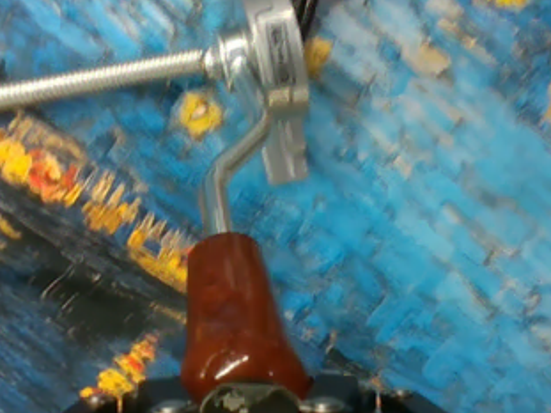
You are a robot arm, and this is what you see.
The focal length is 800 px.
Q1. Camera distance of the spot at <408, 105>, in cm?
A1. about 47.3 centimetres

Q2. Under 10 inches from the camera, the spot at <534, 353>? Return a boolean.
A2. false

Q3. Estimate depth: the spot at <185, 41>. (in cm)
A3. about 44.7 centimetres

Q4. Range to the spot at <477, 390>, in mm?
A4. about 520 millimetres

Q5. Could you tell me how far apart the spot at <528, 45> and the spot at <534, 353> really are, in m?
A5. about 0.195 metres

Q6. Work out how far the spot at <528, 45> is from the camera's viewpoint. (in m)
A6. about 0.475 metres

